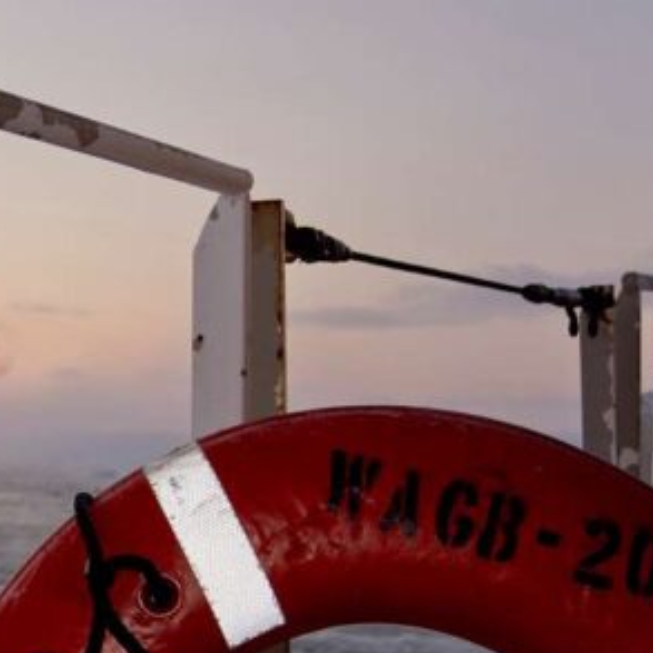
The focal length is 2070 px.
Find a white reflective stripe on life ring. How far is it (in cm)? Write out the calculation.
Location: (215, 544)
Opposite edges: (170, 455), (259, 634)
Size in the image = sqrt((259 - 170)**2 + (634 - 455)**2) = 200 px
Real size ~ 15.3 cm
Depth = focal length * real size / size in the image = 2070 * 15.3 / 200 = 158.4 cm
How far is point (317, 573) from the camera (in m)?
1.587
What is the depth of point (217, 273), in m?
2.004
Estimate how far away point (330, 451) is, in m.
1.579
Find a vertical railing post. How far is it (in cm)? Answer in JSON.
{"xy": [620, 451], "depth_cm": 303.3}
